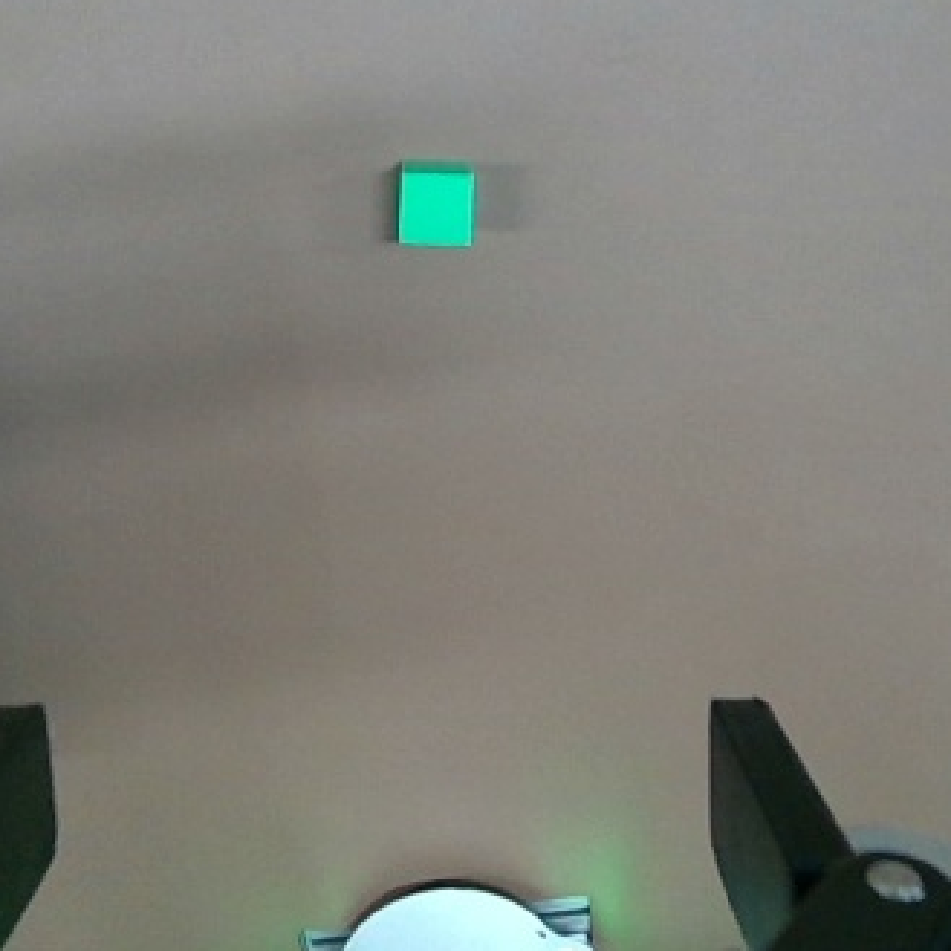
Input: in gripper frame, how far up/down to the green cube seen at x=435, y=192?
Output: Up by 7.4 cm
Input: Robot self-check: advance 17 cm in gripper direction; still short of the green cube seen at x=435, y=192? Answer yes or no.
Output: Yes
